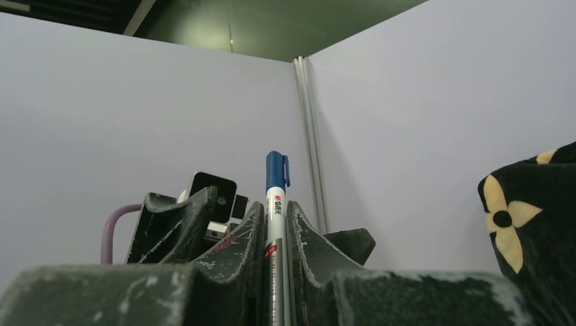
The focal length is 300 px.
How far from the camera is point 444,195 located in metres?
0.697

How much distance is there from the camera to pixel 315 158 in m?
0.965

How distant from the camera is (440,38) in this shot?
0.683 metres

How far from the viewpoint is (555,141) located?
546mm

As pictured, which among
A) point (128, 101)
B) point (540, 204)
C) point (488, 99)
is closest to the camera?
point (540, 204)

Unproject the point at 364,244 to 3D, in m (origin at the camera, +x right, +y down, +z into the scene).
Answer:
(0.039, 0.041, 0.153)

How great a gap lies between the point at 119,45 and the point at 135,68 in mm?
58

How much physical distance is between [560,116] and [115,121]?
86.4 cm

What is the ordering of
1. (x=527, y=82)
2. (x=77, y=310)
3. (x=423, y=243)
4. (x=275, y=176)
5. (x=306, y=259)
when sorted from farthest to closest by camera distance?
(x=423, y=243) > (x=527, y=82) > (x=275, y=176) > (x=306, y=259) > (x=77, y=310)

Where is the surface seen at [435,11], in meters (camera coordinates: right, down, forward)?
(0.336, -0.346, 0.688)

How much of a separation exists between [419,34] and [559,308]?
0.593 m

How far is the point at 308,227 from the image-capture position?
4.21 inches

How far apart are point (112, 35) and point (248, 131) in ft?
1.263

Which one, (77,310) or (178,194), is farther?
(178,194)

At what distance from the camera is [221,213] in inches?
10.77

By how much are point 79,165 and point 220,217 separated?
18.65 inches

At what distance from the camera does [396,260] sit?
79.4cm

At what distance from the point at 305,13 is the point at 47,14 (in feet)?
6.813

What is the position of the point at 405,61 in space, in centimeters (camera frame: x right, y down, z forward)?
(29.0, -25.2, 74.7)

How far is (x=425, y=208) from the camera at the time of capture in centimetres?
73.1

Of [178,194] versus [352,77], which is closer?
[178,194]

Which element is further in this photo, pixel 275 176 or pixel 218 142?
pixel 218 142

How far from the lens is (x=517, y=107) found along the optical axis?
0.585 metres
